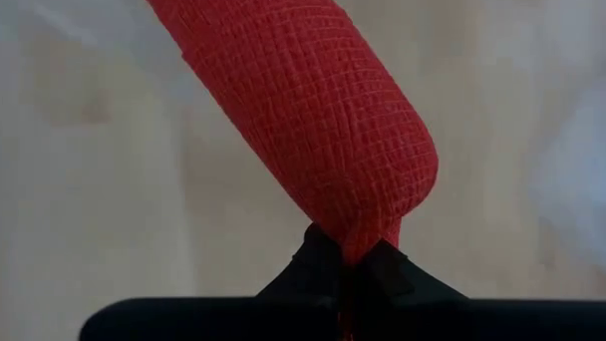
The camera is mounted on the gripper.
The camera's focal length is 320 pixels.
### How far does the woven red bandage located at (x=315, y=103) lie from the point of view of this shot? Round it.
Close to 7 cm.

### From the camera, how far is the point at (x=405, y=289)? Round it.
That's 6 cm.

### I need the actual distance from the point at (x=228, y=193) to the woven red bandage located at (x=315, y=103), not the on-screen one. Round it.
Straight line: 16 cm.

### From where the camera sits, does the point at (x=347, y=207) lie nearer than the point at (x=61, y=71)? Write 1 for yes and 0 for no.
1

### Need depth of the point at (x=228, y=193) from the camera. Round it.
23 cm, roughly.

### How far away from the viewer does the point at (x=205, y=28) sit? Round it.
Maybe 8 cm.

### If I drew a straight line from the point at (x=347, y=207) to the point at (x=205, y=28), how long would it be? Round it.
Just about 5 cm.

